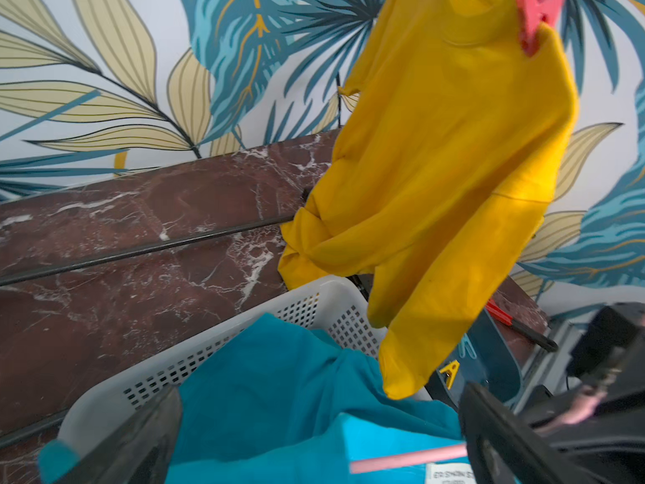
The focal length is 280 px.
(1) In this image, is the perforated white basket near (223, 345) less than 610mm from the tips of the fingers? Write 1 for yes and 0 for no.
Solution: 1
